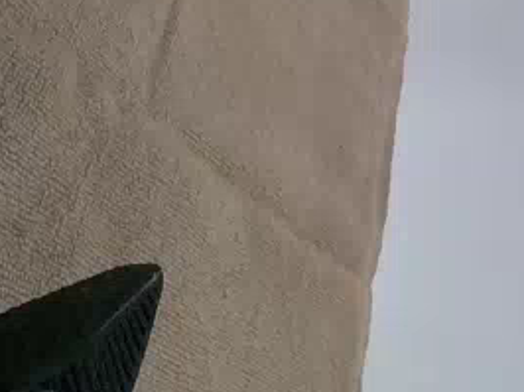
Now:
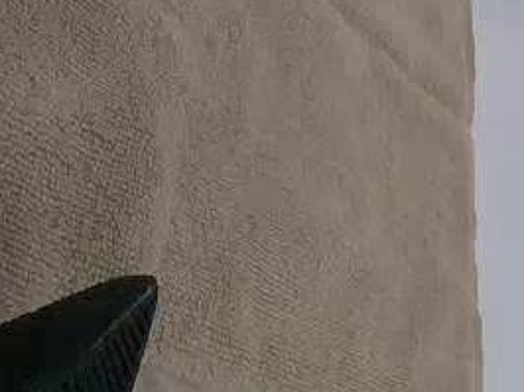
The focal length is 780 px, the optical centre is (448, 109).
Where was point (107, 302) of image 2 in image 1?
on the gripper
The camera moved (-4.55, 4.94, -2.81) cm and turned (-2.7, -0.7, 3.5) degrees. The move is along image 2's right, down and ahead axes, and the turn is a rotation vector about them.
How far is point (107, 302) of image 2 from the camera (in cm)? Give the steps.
In image 1: it moves with the camera, so can't triangulate
Depth ≈ 14.9 cm
